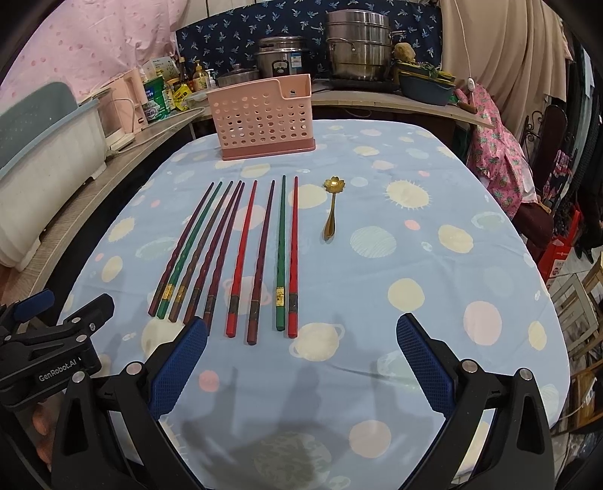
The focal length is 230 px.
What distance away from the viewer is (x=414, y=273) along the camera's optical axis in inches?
8.14

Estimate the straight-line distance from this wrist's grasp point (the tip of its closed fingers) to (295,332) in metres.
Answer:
0.056

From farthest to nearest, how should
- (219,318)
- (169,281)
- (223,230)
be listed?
(223,230), (169,281), (219,318)

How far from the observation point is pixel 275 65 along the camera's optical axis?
73.2 centimetres

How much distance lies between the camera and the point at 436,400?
0.063 metres

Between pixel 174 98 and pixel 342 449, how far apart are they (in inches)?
49.58

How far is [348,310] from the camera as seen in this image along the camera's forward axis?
0.626 ft

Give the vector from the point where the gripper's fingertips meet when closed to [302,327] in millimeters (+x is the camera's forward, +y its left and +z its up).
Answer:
(56, 1, -24)

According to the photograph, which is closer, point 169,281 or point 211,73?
point 169,281

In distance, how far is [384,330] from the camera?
0.572 feet

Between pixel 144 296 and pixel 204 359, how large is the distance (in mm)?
114

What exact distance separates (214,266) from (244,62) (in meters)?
1.292

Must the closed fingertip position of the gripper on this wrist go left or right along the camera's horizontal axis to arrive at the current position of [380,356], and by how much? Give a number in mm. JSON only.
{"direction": "right", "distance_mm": 58}

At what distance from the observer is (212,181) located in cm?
36.4

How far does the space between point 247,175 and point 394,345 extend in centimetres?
32.1

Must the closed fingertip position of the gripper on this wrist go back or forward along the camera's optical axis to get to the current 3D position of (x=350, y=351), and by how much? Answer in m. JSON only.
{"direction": "forward", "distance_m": 0.038}

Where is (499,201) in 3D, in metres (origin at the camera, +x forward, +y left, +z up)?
(0.726, -0.852, 0.224)

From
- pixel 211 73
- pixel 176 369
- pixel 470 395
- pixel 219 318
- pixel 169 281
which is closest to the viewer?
pixel 470 395

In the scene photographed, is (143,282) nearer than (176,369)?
No

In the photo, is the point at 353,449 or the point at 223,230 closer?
the point at 353,449

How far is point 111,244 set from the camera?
28.6 cm

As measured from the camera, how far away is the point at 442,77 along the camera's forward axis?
0.533 metres

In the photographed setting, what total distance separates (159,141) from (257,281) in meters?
0.491

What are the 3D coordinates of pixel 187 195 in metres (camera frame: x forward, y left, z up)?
(0.345, 0.191, 0.096)

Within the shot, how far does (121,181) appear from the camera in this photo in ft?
1.230

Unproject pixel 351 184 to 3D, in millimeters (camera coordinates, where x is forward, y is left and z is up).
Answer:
(314, -67, 97)

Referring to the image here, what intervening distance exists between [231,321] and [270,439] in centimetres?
10.4
